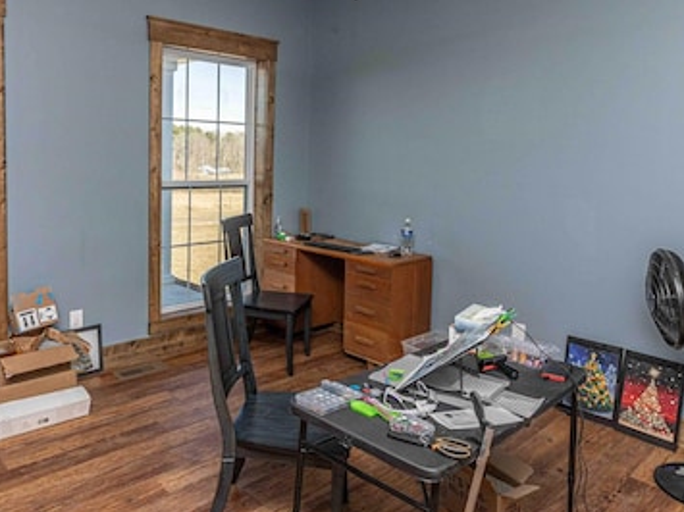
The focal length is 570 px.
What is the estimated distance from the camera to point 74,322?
354 cm

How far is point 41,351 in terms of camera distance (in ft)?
10.0

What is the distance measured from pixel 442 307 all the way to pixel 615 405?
1187 millimetres

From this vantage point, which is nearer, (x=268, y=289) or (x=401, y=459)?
(x=401, y=459)

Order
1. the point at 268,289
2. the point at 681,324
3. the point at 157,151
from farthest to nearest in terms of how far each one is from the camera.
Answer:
1. the point at 268,289
2. the point at 157,151
3. the point at 681,324

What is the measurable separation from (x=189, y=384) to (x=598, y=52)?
10.3 feet

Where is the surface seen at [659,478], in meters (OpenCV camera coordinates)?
(1.44, 1.01, 2.95)

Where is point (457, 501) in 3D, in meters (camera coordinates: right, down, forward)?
(0.44, 0.96, 2.44)

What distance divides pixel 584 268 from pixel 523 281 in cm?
38

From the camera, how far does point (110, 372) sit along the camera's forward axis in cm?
371

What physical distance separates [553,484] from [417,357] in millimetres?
1180

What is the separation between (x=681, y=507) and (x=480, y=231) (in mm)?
1805

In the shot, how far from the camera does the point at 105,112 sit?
3.51 m

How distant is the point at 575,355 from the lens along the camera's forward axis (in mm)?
3618

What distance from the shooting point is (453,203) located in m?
4.07

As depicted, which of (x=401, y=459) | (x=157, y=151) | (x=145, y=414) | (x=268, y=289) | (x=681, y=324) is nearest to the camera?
(x=401, y=459)

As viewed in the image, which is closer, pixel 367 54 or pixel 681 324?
pixel 681 324

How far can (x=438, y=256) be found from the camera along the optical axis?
13.8 ft

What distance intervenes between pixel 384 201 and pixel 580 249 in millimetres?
1448

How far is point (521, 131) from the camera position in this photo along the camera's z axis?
370 centimetres

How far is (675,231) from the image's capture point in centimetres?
324

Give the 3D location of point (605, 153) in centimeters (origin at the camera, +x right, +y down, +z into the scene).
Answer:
(146, -59, 340)

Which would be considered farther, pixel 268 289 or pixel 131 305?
pixel 268 289
